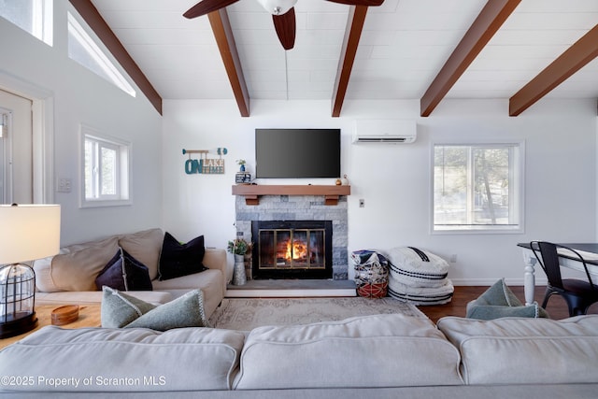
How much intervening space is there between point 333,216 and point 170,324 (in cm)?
280

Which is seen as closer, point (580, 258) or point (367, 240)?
point (580, 258)

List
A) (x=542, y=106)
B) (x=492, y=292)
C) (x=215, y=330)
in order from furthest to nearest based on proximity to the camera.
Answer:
(x=542, y=106)
(x=492, y=292)
(x=215, y=330)

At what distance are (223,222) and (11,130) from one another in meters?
2.12

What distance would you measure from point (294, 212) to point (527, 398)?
2962mm

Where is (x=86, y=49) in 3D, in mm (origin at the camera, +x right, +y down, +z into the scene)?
(-1980, -1392, 2455)

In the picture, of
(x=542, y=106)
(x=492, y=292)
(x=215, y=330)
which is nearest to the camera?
(x=215, y=330)

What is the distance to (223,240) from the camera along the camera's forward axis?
11.6 ft

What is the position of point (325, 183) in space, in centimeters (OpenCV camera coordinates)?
(36, -21, 353)

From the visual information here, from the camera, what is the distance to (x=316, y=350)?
0.70 meters

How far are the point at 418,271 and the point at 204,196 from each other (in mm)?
2789

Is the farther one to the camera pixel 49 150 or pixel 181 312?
pixel 49 150

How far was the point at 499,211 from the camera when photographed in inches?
142

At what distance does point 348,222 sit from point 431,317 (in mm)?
1414

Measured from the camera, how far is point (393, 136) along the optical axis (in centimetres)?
336

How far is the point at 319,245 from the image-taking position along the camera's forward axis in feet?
11.8

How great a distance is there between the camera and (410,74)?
3078mm

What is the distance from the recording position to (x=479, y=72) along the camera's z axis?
3045 millimetres

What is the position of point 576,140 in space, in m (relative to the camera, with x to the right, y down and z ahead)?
(3.67, -0.78, 3.48)

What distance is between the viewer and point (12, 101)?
1821mm

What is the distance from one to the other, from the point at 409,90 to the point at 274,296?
10.1ft

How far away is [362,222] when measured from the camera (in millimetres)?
3547

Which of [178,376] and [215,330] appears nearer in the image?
[178,376]
